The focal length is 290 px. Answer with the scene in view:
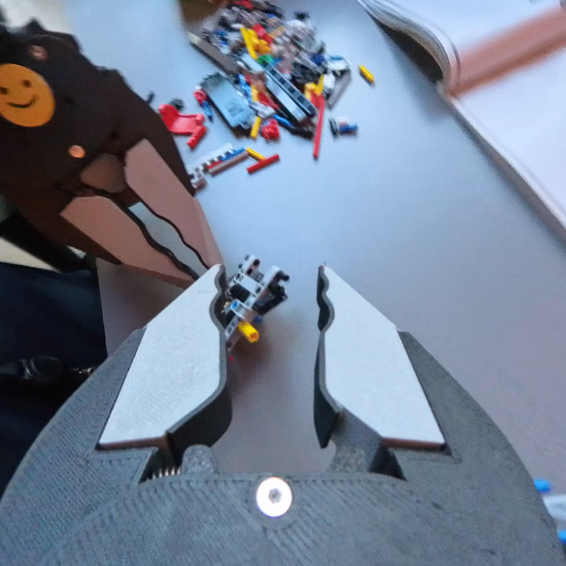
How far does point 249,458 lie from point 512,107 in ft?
1.019

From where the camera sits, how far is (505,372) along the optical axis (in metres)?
0.170

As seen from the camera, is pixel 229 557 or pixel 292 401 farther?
pixel 292 401

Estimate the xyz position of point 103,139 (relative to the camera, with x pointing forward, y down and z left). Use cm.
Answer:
(15.5, -7.5, 9.5)

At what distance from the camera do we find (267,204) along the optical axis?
0.829 feet

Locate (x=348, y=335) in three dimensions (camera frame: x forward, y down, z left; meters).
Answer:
(0.091, 0.017, -0.020)

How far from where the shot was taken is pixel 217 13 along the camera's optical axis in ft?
1.216

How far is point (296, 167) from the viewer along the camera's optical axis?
259mm

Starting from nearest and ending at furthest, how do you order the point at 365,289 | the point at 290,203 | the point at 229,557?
the point at 229,557 < the point at 365,289 < the point at 290,203

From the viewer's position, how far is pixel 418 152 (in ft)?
0.777

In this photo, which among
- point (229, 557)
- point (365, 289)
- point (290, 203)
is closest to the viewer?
point (229, 557)

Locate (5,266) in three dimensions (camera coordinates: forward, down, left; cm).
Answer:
(28.6, -1.5, 28.1)

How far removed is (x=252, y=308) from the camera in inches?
7.17

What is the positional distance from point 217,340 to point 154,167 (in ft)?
0.422

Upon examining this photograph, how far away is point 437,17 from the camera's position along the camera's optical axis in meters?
0.247

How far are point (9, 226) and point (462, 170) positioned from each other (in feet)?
1.616

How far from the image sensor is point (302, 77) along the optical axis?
281mm

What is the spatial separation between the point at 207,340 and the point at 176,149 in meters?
0.133

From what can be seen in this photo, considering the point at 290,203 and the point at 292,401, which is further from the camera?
the point at 290,203

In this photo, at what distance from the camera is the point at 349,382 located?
0.075 metres

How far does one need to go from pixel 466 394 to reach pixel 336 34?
1.184 ft

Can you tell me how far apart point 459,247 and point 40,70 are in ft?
0.836

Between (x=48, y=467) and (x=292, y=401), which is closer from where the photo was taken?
(x=48, y=467)
